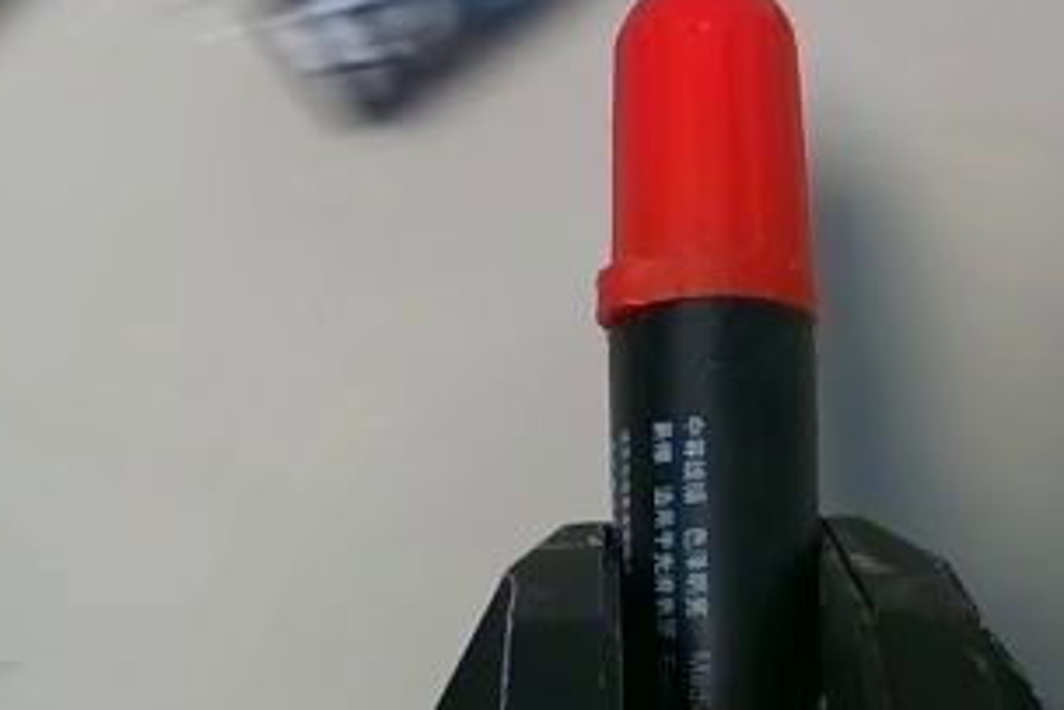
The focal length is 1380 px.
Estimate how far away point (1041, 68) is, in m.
0.170
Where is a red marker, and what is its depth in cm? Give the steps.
Location: (712, 176)
Opposite edges: (623, 558), (815, 554)
Apparent size = √((815 - 623)² + (558 - 554)²) = 192 px
Actual size ≈ 1.5 cm
Distance = focal length × actual size / apparent size = 1380 × 1.5 / 192 = 10.8 cm
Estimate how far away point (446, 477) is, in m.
0.168
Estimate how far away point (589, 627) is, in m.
0.102
